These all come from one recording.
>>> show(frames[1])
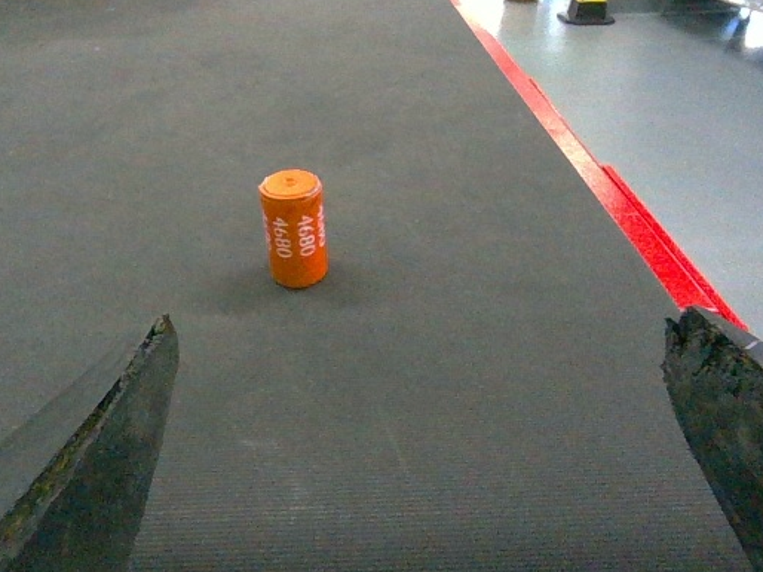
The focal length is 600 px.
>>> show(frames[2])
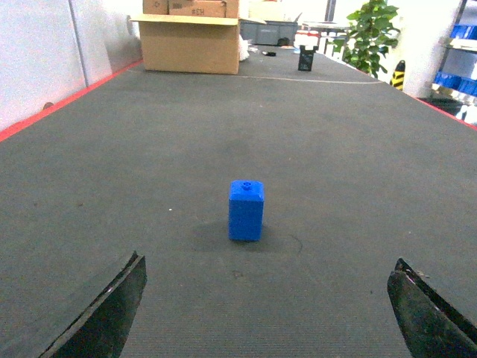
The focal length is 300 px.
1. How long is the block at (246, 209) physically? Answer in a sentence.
The longest visible dimension of the block at (246, 209) is 0.082m.
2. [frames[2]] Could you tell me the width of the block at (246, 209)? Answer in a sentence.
The width of the block at (246, 209) is 0.044m.
